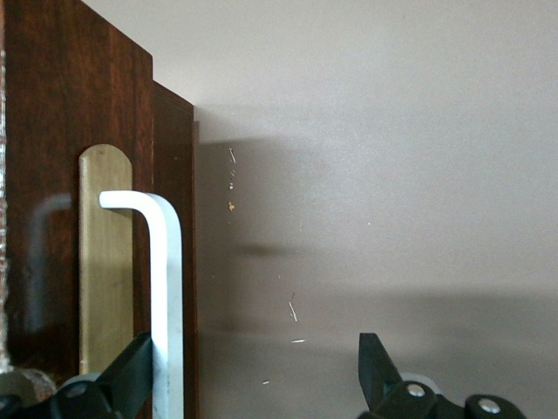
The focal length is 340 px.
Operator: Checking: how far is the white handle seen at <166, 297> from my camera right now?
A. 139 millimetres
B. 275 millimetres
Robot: A
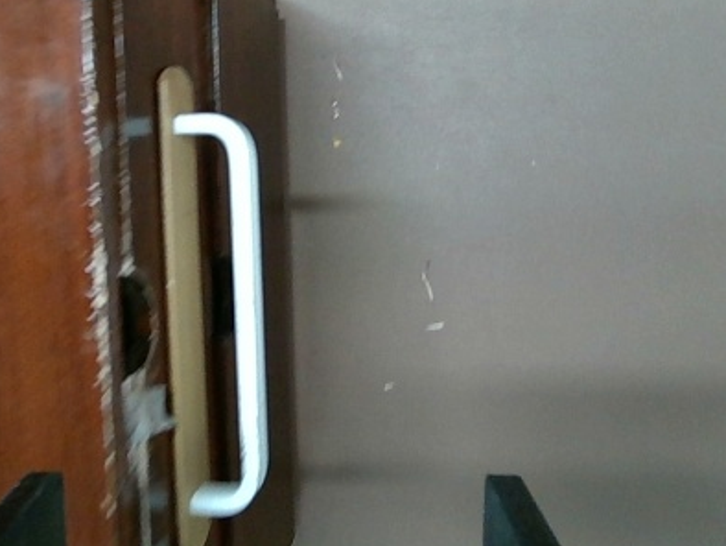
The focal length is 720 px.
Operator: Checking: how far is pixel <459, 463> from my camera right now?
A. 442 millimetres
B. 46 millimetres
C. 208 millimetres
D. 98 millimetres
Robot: A
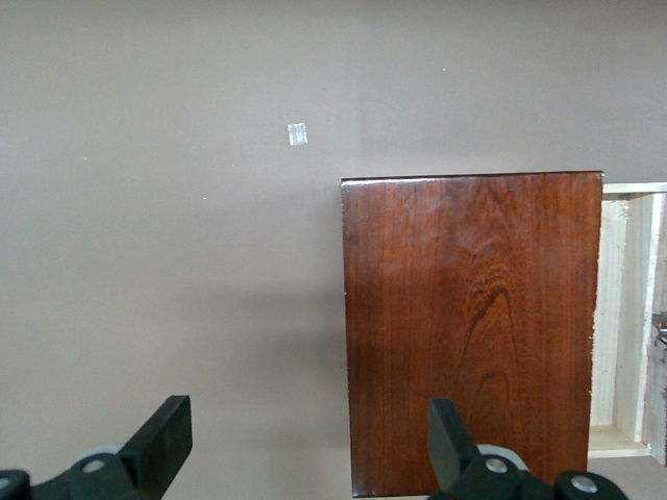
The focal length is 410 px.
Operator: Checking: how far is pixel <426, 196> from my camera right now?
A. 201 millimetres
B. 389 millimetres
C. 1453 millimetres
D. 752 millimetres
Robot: B
